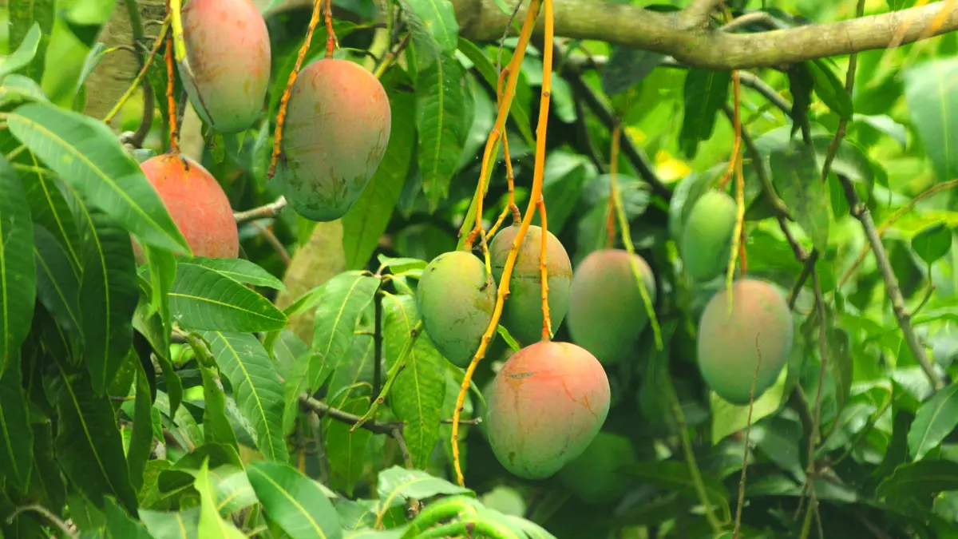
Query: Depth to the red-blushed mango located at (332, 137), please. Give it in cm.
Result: ~110.8 centimeters
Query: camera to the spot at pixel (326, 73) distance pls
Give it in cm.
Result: ~111.3 centimeters
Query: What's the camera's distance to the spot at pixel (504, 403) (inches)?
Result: ~42.7 inches
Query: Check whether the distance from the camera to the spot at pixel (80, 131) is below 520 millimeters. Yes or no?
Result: no
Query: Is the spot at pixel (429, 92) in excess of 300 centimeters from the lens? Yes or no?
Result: no
